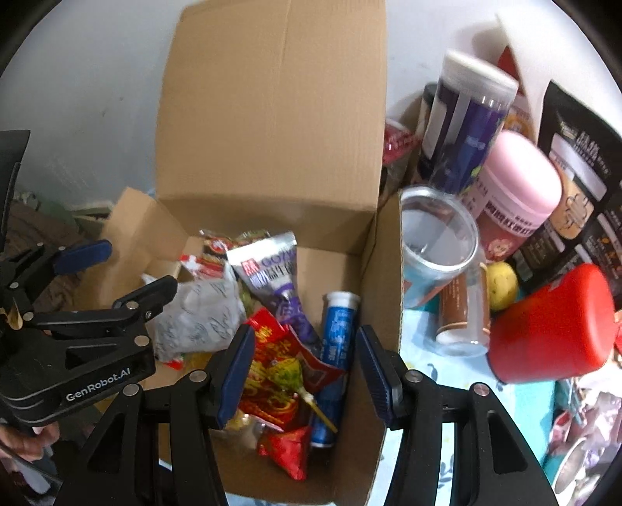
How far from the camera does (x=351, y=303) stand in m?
0.213

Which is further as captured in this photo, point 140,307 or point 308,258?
point 308,258

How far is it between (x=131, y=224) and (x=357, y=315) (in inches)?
9.62

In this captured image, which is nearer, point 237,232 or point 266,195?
point 266,195

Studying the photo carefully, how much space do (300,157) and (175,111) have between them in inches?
5.62

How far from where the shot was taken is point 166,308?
0.563ft

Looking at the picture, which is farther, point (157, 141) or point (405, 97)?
point (405, 97)

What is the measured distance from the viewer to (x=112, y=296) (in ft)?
0.585

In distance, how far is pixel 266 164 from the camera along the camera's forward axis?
0.188 meters

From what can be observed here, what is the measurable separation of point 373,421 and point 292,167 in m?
0.190

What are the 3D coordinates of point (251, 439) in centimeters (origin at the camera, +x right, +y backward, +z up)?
(-5.5, -18.8, -17.3)

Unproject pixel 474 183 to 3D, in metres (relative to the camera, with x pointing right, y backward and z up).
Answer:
(0.172, -0.191, 0.084)

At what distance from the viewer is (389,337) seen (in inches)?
4.93

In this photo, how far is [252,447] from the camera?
18.4 cm

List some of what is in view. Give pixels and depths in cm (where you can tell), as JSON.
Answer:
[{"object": "red container", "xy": [552, 327]}, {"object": "blue tube", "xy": [334, 343], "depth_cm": 20.1}, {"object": "green lollipop", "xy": [285, 372], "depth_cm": 16.0}]

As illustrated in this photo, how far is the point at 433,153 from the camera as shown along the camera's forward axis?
157 millimetres

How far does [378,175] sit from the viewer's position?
0.576 ft

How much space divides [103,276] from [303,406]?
222 mm
